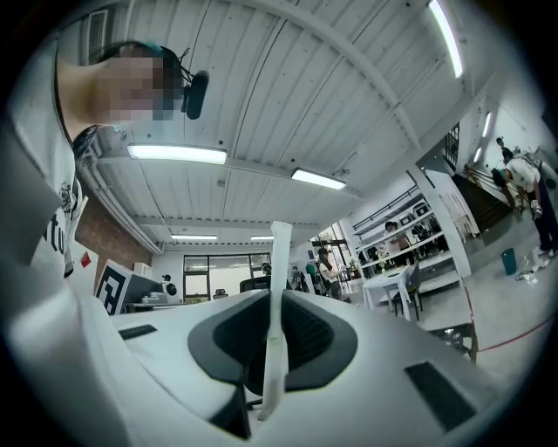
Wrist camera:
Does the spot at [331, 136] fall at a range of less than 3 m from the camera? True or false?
true

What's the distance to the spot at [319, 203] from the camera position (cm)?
approx. 319.0 cm

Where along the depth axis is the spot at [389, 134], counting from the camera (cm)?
approx. 157.0 cm

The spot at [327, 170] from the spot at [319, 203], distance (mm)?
approx. 1092 mm

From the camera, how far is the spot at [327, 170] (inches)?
approx. 87.3 in

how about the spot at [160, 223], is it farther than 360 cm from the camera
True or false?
false

